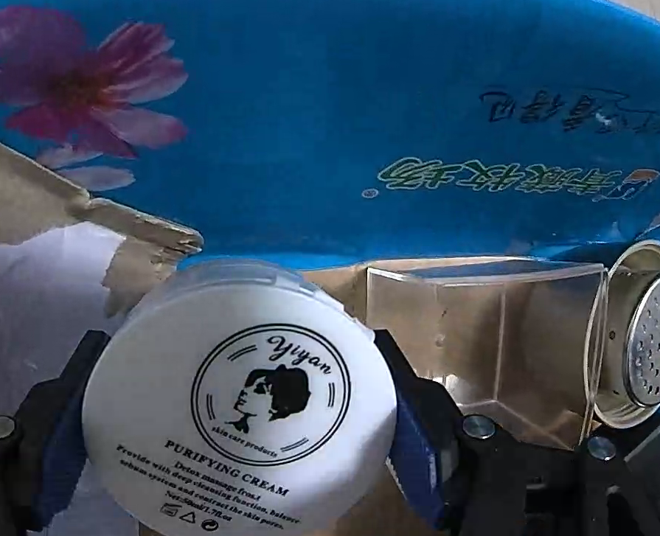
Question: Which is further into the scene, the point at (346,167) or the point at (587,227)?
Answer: the point at (587,227)

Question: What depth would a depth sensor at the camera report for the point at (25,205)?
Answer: 9.5 centimetres

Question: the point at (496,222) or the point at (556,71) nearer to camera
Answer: the point at (556,71)

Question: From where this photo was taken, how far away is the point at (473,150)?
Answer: 10.6 centimetres

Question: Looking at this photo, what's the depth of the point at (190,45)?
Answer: 6.5 centimetres

